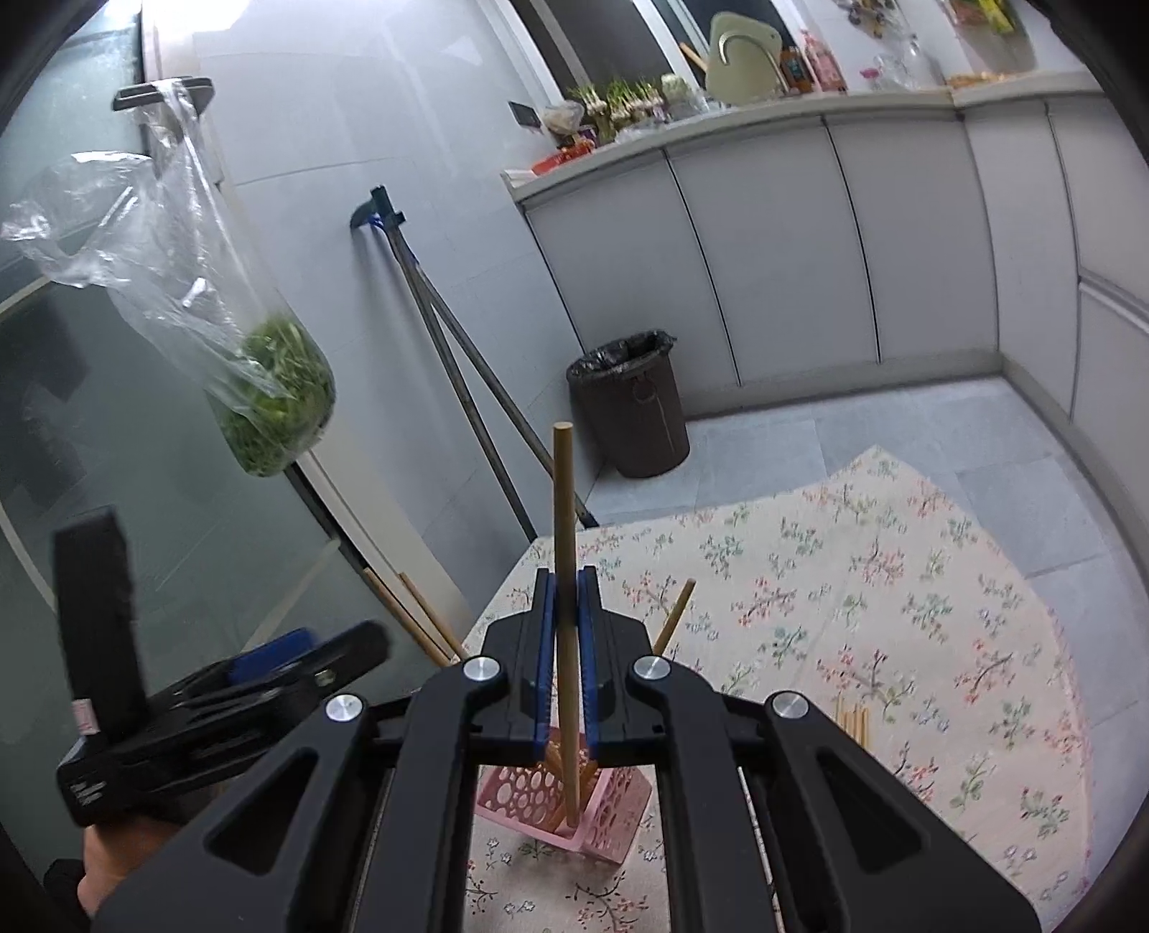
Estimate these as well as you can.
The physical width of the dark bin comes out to 9.6 inches.
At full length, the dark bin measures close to 14.6 inches.
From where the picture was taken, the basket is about 9.3 inches away.
